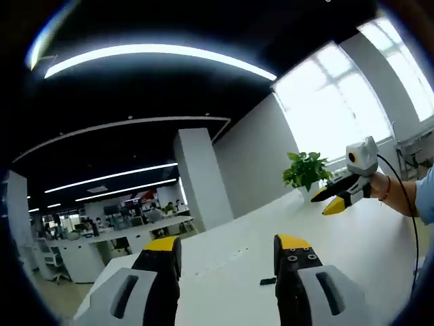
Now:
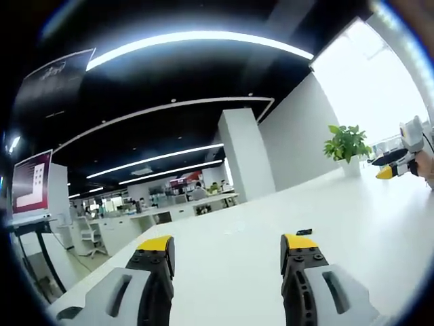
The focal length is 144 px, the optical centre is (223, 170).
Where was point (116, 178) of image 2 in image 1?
[73, 195]
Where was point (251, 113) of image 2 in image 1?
[206, 133]
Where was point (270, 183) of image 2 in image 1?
[226, 205]
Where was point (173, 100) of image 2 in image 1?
[130, 117]
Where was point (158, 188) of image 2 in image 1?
[114, 207]
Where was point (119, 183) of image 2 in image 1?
[75, 200]
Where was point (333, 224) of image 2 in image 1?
hidden
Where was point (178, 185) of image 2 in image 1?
[133, 205]
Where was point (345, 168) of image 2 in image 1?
[304, 194]
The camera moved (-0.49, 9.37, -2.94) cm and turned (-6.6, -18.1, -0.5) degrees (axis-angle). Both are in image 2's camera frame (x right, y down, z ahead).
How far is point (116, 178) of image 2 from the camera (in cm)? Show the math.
Match in image 1: (73, 195)
Lens distortion: too large to triangulate
Estimated depth ~ 417.4 cm
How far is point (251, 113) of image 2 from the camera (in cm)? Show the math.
Match in image 1: (206, 133)
Lens distortion: too large to triangulate
Estimated depth ~ 292.8 cm
